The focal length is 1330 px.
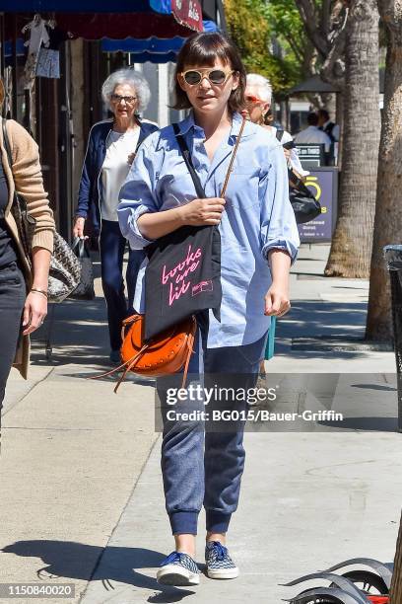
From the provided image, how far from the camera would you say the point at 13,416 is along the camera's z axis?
7.55 metres

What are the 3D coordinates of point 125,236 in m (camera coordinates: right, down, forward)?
(-0.27, -0.23, 4.75)

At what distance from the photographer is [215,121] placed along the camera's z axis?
15.3 feet

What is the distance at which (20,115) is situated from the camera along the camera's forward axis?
13.5 meters

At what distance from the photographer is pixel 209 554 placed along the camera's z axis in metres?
4.77

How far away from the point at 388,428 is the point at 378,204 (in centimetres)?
322

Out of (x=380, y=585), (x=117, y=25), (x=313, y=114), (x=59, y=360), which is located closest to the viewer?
(x=380, y=585)

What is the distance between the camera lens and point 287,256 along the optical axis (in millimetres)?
4508

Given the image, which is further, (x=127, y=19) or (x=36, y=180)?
(x=127, y=19)

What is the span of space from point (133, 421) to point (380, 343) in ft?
10.8

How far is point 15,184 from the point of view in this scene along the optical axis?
453 centimetres

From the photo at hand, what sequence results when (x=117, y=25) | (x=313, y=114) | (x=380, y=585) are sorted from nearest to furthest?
1. (x=380, y=585)
2. (x=117, y=25)
3. (x=313, y=114)

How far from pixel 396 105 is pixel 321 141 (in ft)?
44.5

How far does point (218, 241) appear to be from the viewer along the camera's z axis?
454cm

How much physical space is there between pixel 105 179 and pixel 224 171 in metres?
4.45

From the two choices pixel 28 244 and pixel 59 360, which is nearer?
pixel 28 244

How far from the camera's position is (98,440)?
22.9ft

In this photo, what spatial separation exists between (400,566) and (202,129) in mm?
1924

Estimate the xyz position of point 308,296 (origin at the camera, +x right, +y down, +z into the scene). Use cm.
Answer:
(111, -6, 1373)

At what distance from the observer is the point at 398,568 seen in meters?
3.30

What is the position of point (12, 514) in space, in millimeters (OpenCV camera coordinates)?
(-785, 884, 5551)

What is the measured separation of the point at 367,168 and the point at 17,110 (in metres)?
4.07

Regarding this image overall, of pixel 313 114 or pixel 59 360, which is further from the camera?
pixel 313 114
